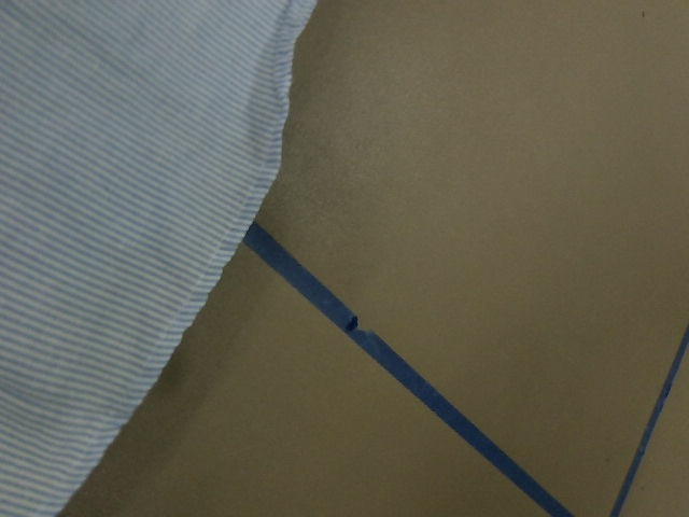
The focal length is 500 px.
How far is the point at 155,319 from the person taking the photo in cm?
16.6

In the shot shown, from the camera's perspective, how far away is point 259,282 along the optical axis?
206 millimetres

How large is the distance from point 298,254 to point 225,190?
0.05 m

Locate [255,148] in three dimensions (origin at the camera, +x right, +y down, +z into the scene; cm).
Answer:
(-3.4, -4.1, 18.5)

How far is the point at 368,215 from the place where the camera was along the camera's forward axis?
0.23 metres

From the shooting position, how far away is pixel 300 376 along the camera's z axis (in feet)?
0.71

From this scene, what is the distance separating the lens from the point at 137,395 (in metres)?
0.16

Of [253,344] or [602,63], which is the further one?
[602,63]

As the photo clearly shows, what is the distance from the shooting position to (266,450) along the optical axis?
210 mm

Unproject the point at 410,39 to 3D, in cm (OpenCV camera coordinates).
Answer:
(3.2, -10.7, 24.5)

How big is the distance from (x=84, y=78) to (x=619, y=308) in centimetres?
34.5

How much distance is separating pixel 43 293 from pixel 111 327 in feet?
0.07

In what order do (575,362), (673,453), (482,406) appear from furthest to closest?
1. (673,453)
2. (575,362)
3. (482,406)

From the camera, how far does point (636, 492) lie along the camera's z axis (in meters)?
0.36

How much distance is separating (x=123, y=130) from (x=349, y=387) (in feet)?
0.47

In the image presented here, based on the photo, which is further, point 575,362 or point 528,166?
point 575,362

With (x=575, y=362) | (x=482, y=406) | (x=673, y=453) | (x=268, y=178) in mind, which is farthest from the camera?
(x=673, y=453)

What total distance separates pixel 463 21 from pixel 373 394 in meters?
0.20

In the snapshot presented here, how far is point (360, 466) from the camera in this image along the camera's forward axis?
9.24 inches

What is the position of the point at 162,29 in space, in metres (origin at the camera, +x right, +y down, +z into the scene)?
(-0.062, -0.077, 0.168)

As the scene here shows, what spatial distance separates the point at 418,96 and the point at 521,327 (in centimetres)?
14.6

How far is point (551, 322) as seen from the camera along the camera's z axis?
307 millimetres

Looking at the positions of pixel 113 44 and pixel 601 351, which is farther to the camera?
pixel 601 351
